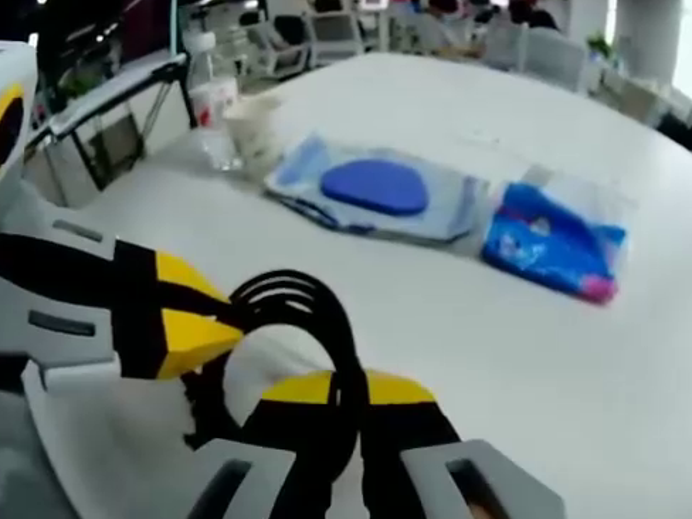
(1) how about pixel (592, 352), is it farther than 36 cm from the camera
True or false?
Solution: False.
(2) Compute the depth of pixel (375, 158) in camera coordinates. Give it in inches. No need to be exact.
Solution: Roughly 13 in from the viewpoint.
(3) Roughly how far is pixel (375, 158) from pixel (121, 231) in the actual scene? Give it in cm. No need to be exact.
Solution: Looks like 32 cm.
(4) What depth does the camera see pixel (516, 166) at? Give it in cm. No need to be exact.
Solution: The depth is 32 cm.
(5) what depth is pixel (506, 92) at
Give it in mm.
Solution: Maybe 539 mm.
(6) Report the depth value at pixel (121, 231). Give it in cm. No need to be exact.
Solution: Pixel (121, 231) sits about 29 cm away.
